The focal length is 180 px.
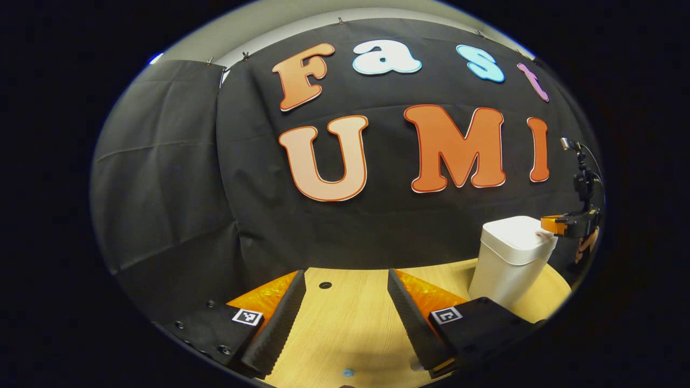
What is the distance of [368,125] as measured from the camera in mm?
475

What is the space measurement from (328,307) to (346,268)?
0.23 m

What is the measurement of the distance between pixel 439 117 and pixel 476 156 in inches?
6.89

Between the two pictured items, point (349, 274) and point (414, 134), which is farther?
point (349, 274)

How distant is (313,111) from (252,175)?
0.35 m

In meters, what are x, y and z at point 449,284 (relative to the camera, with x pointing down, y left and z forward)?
(0.323, -0.345, 0.425)

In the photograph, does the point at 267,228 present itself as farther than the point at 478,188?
Yes

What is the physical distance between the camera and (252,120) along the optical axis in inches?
22.26

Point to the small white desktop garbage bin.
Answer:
[512,258]

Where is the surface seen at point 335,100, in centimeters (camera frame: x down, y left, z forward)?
(-36.0, 3.3, 47.8)

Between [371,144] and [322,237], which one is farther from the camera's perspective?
[322,237]

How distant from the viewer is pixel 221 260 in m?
0.50

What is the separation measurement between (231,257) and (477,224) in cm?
92.3

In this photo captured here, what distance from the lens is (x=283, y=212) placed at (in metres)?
0.64

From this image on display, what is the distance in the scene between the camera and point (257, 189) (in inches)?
23.89

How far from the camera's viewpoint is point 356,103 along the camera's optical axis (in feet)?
1.52

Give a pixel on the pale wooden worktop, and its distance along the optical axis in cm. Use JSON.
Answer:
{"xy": [350, 323], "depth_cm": 36.2}

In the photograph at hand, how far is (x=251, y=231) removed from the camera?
0.61m

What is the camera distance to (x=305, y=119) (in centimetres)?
52.7
